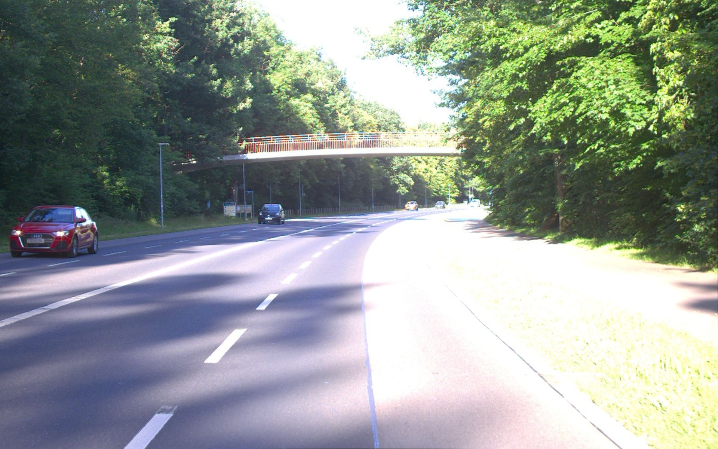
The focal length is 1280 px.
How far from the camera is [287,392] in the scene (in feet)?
34.3

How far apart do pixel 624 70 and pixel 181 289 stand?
1436 centimetres

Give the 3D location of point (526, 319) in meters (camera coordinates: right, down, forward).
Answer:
(2.24, 1.30, 16.90)

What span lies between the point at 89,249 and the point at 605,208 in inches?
773

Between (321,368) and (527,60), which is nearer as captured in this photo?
(321,368)

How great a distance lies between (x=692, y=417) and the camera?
8848 millimetres

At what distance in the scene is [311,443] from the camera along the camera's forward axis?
8112mm

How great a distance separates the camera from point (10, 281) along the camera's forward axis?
23.9m

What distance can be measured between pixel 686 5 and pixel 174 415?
19.1 meters

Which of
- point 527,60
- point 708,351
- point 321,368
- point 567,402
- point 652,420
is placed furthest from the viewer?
point 527,60

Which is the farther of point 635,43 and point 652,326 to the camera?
point 635,43

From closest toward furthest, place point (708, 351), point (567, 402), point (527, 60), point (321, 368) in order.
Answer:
point (567, 402) → point (321, 368) → point (708, 351) → point (527, 60)

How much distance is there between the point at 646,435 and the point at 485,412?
1433 mm

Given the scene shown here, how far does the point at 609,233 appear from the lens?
148 feet

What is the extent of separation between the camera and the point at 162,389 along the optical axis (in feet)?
34.6

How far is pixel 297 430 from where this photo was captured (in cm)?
872

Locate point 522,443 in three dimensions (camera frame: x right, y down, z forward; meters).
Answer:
(1.08, 1.44, 8.36)

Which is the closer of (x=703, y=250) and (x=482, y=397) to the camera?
(x=482, y=397)

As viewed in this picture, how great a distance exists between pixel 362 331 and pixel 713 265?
13.3m

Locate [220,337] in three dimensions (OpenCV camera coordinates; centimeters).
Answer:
(-154, 133, 1452)

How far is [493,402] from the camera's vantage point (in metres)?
10.0

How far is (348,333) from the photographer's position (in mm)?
15089

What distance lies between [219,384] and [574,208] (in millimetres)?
37089
